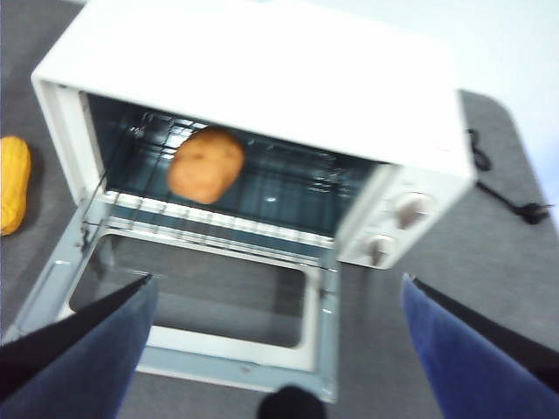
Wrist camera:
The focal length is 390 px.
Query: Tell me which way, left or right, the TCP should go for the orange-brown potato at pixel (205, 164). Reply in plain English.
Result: To bring the tool in line with the orange-brown potato at pixel (205, 164), nudge it left.
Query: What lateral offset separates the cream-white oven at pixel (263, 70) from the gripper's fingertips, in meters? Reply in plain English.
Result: Measured left/right from the fingertips, the cream-white oven at pixel (263, 70) sits 0.021m to the left.
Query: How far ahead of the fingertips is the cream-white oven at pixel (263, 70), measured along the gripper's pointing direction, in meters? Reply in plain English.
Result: The approach depth from the fingertips to the cream-white oven at pixel (263, 70) is about 0.268m.
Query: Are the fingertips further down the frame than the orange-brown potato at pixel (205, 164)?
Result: Yes.
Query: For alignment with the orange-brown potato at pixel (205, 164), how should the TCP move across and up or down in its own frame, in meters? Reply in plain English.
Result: The alignment correction needed for the orange-brown potato at pixel (205, 164) in the gripper frame is 0.075m to the left and 0.022m down.
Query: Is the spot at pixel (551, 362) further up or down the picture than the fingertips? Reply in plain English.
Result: In the picture, the spot at pixel (551, 362) appears further down.
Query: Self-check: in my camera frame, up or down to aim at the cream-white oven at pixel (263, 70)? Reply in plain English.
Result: To line up on the cream-white oven at pixel (263, 70), the camera view shows the gripper should go up.
